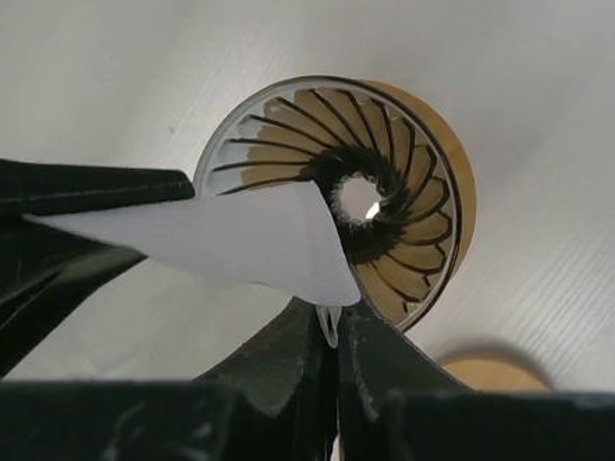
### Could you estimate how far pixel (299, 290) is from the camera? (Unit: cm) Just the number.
11.8

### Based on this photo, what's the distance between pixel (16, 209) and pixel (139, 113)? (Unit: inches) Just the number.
15.0

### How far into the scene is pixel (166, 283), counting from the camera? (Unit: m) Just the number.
0.470

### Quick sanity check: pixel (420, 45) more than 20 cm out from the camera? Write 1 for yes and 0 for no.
1

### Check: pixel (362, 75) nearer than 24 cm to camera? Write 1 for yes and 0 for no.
0

